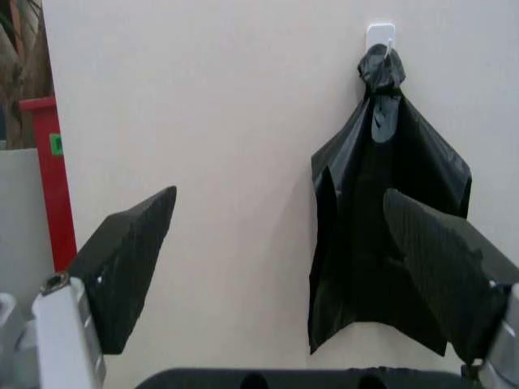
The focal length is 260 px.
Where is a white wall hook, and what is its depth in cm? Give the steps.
Position in the image: (379, 36)
Edges: (365, 37), (394, 35)
Size in the image = sqrt((394 - 365)^2 + (37 - 35)^2) = 29 px
True size ≈ 5.1 cm
Distance from the camera = focal length * true size / size in the image = 260 * 5.1 / 29 = 45.7 cm
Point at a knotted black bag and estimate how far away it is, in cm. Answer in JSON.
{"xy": [364, 228], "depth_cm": 49.1}
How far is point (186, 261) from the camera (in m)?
0.528
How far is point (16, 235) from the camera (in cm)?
69.1
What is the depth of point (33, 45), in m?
0.759
